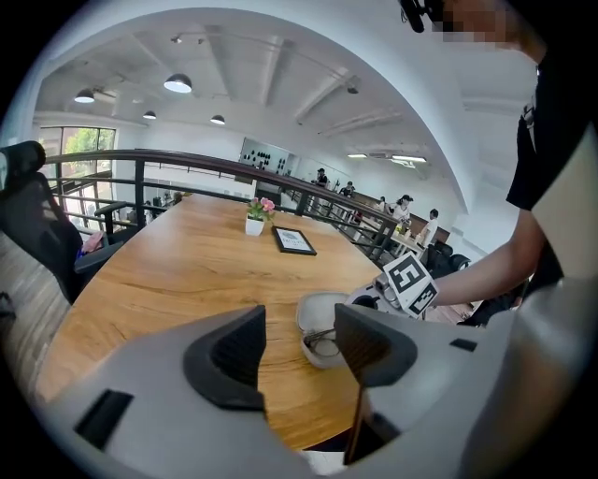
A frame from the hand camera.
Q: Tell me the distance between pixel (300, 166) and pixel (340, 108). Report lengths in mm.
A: about 2491 millimetres
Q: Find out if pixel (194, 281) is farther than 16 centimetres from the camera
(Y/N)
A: Y
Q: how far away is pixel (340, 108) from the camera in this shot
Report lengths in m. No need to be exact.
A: about 3.18 metres
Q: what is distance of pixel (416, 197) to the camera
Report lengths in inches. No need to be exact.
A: about 145 inches
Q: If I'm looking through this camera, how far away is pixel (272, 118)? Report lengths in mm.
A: about 4250 millimetres
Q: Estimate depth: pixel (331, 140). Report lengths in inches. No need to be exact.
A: about 199 inches
